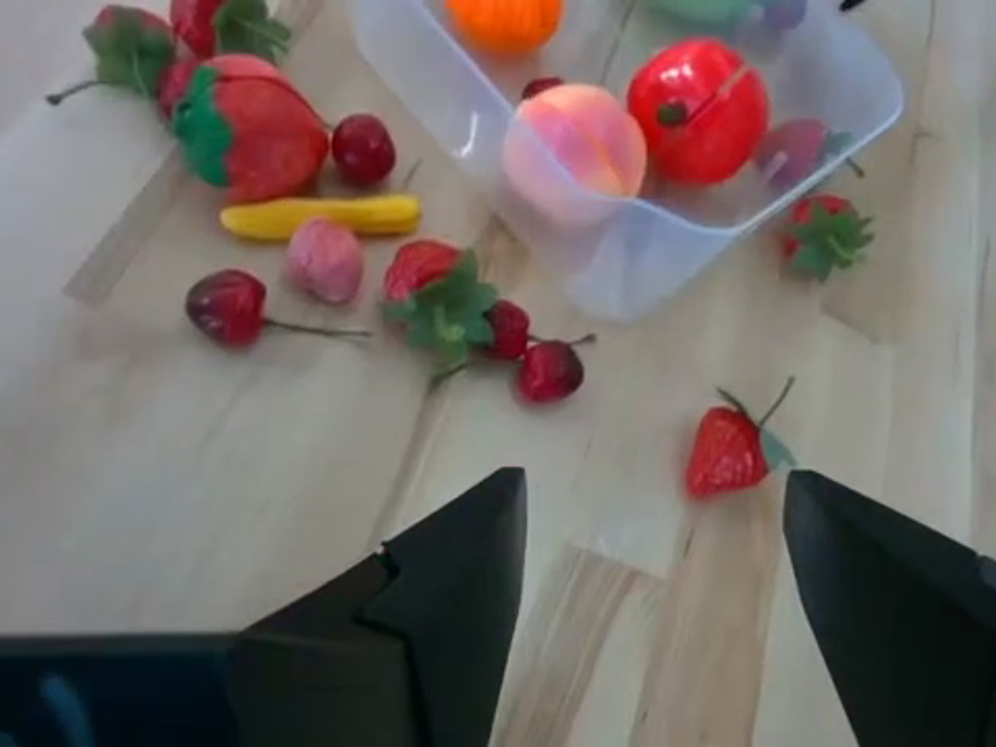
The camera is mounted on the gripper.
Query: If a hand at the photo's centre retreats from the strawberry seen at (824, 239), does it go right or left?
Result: left
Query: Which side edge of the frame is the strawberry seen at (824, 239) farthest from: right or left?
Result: left
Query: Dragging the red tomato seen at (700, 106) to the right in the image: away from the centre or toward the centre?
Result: away from the centre
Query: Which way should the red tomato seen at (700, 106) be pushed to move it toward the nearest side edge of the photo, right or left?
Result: right
